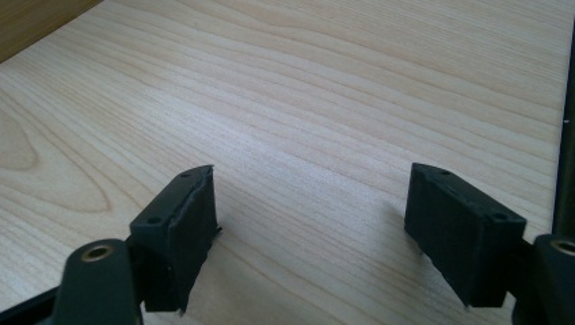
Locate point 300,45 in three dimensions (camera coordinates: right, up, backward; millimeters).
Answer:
(7, 61, -152)

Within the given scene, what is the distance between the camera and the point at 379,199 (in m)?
0.11

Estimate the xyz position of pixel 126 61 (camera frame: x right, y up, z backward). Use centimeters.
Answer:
(-8.0, 5.1, -14.6)

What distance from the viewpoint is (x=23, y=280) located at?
0.10m

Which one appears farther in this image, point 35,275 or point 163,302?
point 35,275

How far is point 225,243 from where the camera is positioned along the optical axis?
0.330ft

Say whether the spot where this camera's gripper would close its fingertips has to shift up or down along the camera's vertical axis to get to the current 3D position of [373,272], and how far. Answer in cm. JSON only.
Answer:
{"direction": "down", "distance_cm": 2.8}

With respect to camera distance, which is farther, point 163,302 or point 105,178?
point 105,178

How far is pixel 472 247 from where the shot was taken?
64 mm

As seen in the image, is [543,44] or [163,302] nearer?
[163,302]

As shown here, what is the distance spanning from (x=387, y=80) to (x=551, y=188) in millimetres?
77

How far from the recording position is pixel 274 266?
9.7 cm

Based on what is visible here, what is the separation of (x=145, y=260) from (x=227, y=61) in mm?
111

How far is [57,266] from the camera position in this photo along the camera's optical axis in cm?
9.7

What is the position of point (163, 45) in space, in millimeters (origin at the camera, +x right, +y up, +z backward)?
(-64, 61, -152)

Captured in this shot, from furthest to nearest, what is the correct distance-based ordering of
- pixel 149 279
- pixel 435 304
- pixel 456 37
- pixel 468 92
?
1. pixel 456 37
2. pixel 468 92
3. pixel 435 304
4. pixel 149 279

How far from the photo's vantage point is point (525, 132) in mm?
124

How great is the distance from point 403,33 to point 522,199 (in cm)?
10.0

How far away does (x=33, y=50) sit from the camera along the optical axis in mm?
150

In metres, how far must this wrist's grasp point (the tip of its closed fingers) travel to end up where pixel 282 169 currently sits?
0.01

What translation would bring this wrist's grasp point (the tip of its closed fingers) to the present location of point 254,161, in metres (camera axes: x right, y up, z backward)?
(-0.022, 0.009, -0.005)

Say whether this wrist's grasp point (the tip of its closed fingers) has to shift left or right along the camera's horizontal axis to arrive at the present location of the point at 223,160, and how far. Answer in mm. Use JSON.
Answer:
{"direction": "left", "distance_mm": 34}

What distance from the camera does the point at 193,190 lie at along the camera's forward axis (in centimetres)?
7.5

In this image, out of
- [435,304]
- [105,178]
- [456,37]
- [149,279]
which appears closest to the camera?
[149,279]

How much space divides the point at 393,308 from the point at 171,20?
0.569 ft

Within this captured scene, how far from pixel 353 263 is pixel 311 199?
26 millimetres
